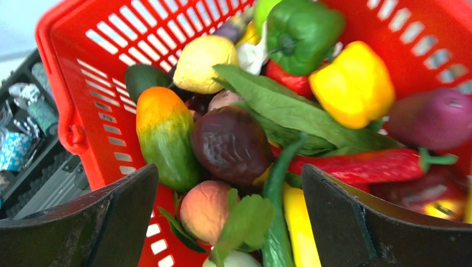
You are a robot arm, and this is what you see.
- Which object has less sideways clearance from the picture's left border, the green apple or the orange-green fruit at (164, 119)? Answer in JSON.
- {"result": "the orange-green fruit"}
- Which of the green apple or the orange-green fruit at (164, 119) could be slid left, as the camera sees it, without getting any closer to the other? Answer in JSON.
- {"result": "the orange-green fruit"}
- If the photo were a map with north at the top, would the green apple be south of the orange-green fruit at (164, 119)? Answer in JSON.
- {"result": "no"}
